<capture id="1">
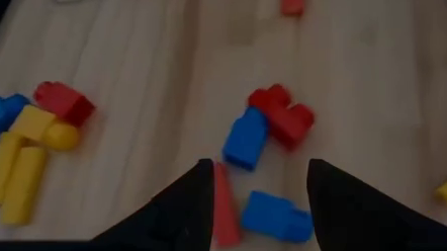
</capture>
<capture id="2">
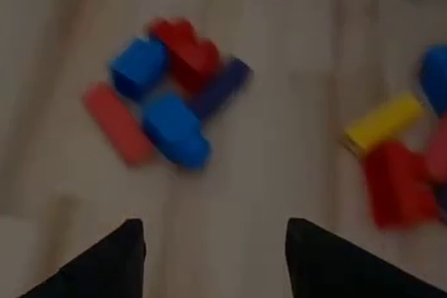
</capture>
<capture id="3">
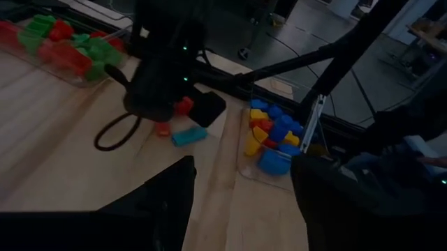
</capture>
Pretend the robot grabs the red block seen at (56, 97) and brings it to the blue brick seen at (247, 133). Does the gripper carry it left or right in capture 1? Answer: right
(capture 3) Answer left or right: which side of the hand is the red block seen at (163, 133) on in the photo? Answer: left
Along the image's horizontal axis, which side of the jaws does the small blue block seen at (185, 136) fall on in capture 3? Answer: left
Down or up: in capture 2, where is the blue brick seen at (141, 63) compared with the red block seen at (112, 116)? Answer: up
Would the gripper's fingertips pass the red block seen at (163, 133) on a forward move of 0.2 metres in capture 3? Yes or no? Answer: no
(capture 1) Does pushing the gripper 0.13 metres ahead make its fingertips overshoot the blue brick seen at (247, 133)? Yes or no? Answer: no
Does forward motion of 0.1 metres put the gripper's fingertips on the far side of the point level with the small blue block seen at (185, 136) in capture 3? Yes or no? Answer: no
